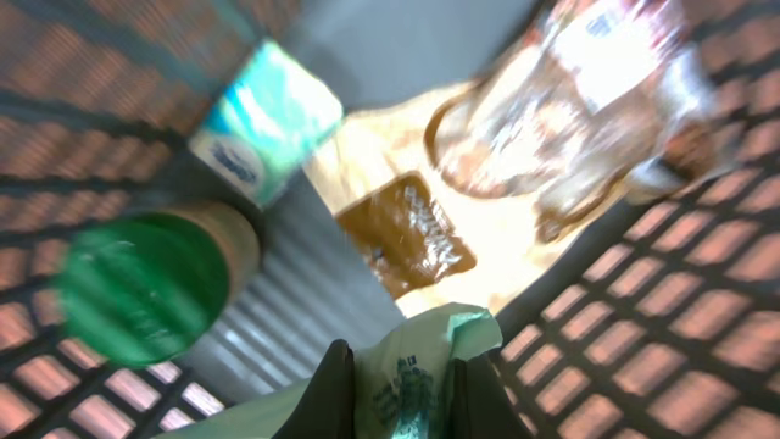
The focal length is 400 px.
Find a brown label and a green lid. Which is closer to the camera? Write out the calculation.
Brown label: at (396, 224), depth ≈ 24.0 cm
Green lid: at (141, 281), depth ≈ 16.5 cm
Comparison: 16.5 < 24.0
Closer to the camera: green lid
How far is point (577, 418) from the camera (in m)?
0.18
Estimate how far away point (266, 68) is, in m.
0.21
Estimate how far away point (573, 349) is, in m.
0.21
